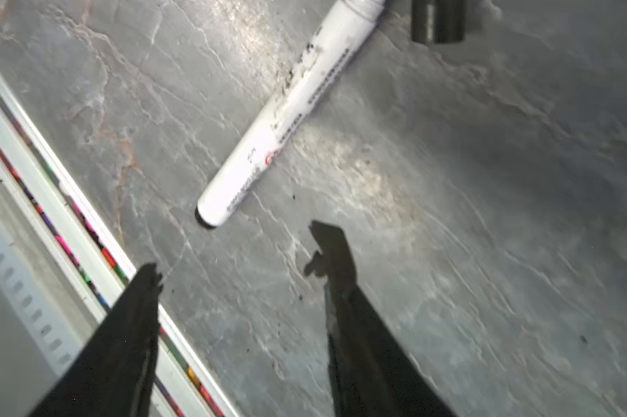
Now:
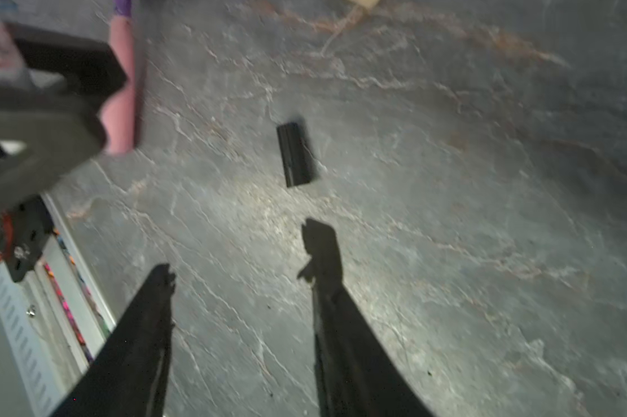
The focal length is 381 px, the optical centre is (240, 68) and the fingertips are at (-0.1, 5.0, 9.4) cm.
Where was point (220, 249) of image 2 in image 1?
[239, 111]
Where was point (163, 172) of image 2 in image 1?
out of view
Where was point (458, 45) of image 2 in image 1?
out of view
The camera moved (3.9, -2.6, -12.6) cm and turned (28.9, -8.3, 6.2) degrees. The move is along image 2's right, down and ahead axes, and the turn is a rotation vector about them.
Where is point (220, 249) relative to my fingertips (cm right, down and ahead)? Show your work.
In image 1: (239, 111)
Lens distortion: small
With the camera's turn undone = (239, 111) rotated by (-28.9, 8.3, -6.2) degrees = (320, 337)
Parallax in x = 320 - 220 = 100 px
Pixels from centre = 320 - 240 = 80 px
Depth = (focal length · move right - pixels from centre · move ahead) / parallax = (381 · 3.9 - 80 · (-12.6)) / 100 = (1485.9 - (-1008)) / 100 = 2493.9 / 100 = 24.9 cm
Right of the camera ≈ -1.3 cm
Down from the camera ≈ 11.2 cm
From the fingertips = (right, down, depth) - fingertips = (-1.3, 11.2, 24.9) - (-0.1, 5.0, 9.4) = (-1.2, 6.2, 15.5) cm
If I closed now, would that point be between the fingertips? no
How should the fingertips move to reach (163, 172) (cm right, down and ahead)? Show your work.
In image 1: out of view, so can't triangulate
Estimated depth ≈ 28.5 cm
Right of the camera ≈ -5.8 cm
Down from the camera ≈ 7.3 cm
From the fingertips = (right, down, depth) - fingertips = (-5.8, 7.3, 28.5) - (-0.1, 5.0, 9.4) = (-5.7, 2.3, 19.1) cm
If I closed now, would that point be between the fingertips? no
